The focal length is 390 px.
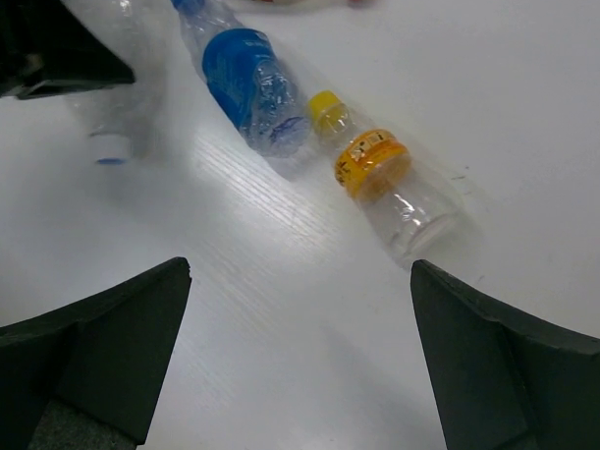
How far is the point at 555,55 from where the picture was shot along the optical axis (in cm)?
31.3

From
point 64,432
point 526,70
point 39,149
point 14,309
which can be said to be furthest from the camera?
point 39,149

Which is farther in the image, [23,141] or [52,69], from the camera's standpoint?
[23,141]

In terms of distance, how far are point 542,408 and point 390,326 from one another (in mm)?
248

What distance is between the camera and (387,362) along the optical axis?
30.0 cm

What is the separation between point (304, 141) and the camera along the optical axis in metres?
0.34

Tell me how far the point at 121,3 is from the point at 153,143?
171mm

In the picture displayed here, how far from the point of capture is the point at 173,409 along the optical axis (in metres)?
0.33

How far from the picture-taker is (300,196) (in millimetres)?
336

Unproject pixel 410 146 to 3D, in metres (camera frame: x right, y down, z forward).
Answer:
(0.095, -0.067, 0.324)

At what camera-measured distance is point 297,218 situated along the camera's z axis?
33.3cm

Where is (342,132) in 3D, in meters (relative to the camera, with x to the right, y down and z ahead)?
(0.033, -0.072, 0.296)

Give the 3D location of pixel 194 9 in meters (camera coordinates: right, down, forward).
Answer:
(-0.104, -0.213, 0.377)

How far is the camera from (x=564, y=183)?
0.30m

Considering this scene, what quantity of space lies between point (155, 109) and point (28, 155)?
144 mm

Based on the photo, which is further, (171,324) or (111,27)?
(111,27)

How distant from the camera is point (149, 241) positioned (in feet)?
1.17

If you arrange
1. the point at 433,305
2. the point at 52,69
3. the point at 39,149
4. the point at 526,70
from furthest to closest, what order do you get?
the point at 39,149 → the point at 526,70 → the point at 52,69 → the point at 433,305

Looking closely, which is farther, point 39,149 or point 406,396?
point 39,149

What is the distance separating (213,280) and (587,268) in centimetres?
29.9

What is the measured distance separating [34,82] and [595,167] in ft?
1.40

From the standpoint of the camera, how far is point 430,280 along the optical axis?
0.12 m

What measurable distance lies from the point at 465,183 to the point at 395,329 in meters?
0.13
